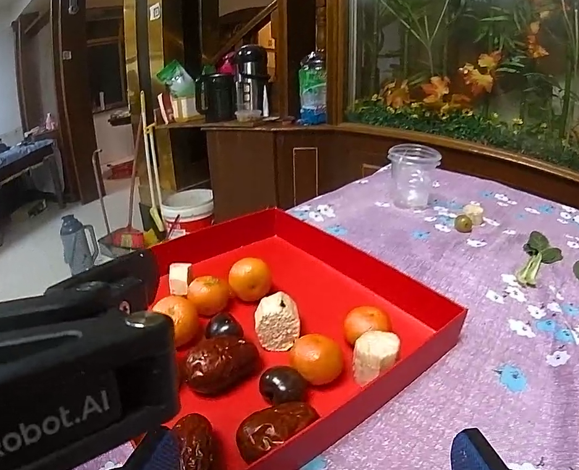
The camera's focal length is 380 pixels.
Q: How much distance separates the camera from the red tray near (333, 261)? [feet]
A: The camera is separated from the red tray near (333, 261) by 1.2 ft.
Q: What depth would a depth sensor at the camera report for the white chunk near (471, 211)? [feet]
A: The camera's distance to the white chunk near (471, 211) comes out to 1.6 ft.
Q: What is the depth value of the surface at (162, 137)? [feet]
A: From the lens, the surface at (162, 137) is about 6.7 ft away.
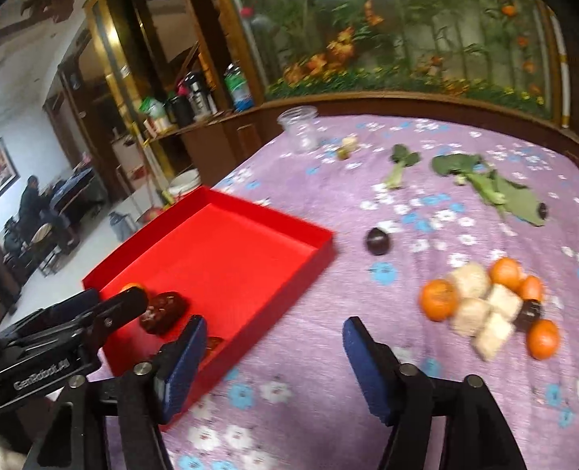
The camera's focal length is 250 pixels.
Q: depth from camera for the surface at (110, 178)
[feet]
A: Seen from the camera, the surface at (110, 178) lies at a depth of 9.2 ft.
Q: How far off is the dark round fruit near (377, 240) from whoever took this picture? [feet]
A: By my estimate, the dark round fruit near (377, 240) is 0.8 ft from the camera.
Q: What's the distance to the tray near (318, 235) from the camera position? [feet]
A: The estimated depth of the tray near (318, 235) from the camera is 0.8 ft.
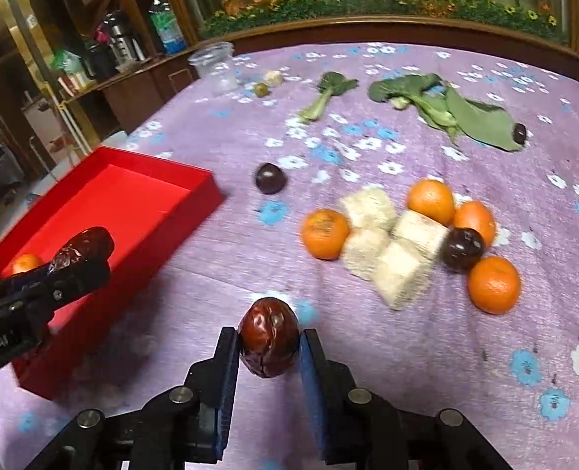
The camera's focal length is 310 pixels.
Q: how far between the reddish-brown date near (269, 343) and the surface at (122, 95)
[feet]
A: The estimated distance from the surface at (122, 95) to the reddish-brown date near (269, 343) is 5.8 ft.
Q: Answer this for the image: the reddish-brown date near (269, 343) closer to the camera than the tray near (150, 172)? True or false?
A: true
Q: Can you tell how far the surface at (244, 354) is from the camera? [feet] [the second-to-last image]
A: The distance from the camera to the surface at (244, 354) is 0.6 ft.
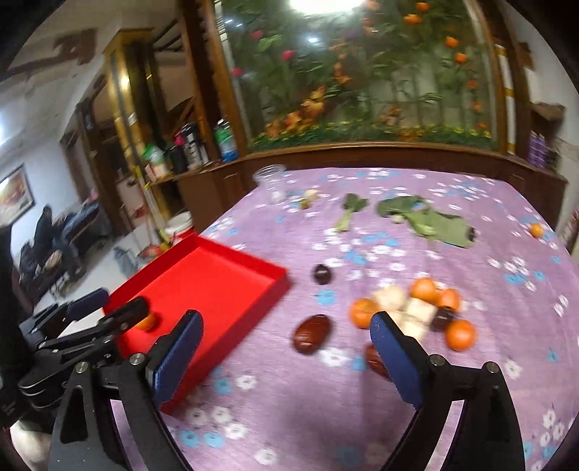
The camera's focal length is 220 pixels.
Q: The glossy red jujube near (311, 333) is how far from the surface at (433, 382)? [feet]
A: The direct distance between the surface at (433, 382) and the glossy red jujube near (311, 333) works out to 0.5 ft.
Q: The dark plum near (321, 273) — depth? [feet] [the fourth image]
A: The z-distance from the camera to the dark plum near (321, 273) is 1.0 ft.
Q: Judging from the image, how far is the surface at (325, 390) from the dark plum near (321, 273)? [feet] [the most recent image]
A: distance from the surface at (325, 390) to the dark plum near (321, 273) is roughly 0.5 ft
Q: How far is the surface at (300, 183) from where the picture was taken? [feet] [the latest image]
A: The picture puts the surface at (300, 183) at a depth of 2.2 ft.
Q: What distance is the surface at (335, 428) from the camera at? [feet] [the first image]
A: The surface at (335, 428) is at a depth of 0.6 ft.
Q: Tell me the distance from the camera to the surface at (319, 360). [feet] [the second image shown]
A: The distance from the camera to the surface at (319, 360) is 0.6 ft.
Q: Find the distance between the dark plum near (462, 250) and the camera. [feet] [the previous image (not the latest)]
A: From where the picture was taken, the dark plum near (462, 250) is about 0.5 ft away.
